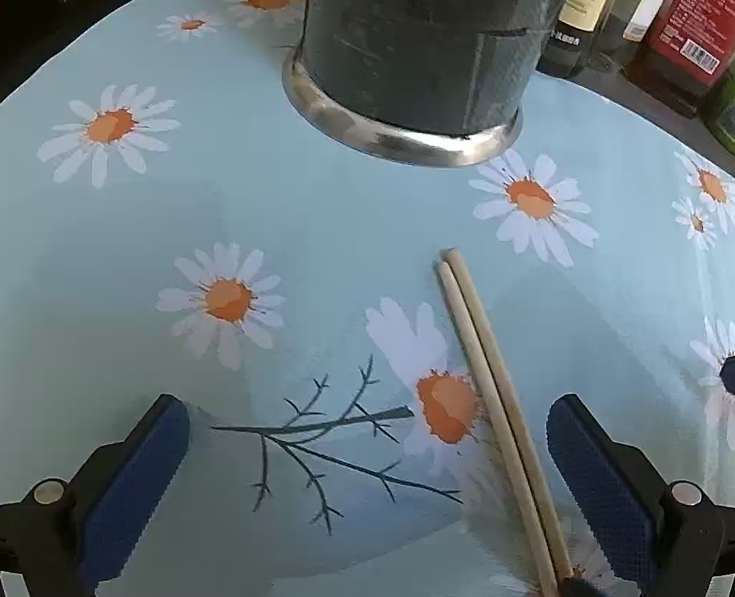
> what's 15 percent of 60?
15 percent of 60 is 9.
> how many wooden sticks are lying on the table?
two sticks
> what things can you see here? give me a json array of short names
["daisy-print tablecloth", "dark cylindrical container", "pair of wooden sticks", "bottles", "gripper fingers"]
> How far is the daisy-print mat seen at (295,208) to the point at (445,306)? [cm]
approx. 6.3 cm
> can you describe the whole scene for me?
a light blue surface with a daisy pattern fills most of the view, with slim wooden sticks lying on it and a dark cylinder with a shiny metal rim standing near the top. some bottles and a red item with a barcode are in the top right corner. dark gripper fingers with blue pads reach in from both sides at the bottom.
